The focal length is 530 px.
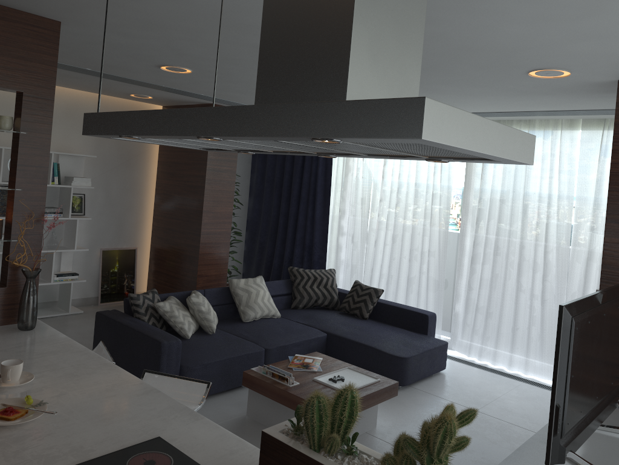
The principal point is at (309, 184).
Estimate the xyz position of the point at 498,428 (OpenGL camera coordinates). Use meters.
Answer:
(1.43, -1.84, -4.04)

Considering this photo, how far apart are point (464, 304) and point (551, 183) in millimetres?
1586

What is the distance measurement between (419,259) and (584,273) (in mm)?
1826

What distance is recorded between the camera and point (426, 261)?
244 inches

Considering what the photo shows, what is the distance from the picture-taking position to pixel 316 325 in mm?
5345

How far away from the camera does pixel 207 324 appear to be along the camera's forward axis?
15.4 ft

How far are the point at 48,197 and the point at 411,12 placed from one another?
19.4 feet

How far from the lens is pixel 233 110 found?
103 cm

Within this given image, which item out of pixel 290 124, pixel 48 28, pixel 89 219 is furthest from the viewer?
pixel 89 219

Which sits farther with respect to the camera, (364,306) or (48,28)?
(364,306)

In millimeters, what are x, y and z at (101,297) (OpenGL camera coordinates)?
(-2560, -1385, -6564)

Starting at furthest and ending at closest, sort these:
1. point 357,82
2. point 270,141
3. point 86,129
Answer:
1. point 86,129
2. point 270,141
3. point 357,82

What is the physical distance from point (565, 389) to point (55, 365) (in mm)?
2337

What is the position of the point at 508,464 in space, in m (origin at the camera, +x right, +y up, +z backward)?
(0.93, -1.30, -2.48)

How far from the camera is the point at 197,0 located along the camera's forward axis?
8.43ft

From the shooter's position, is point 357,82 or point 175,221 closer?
point 357,82

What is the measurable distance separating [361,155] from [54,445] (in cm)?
148

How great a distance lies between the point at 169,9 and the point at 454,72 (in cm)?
192

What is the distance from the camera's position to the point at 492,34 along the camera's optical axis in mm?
2694

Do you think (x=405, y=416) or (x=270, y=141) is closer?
(x=270, y=141)

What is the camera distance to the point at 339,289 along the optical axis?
625cm

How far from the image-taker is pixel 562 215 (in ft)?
17.0

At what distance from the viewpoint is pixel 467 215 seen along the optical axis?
581cm
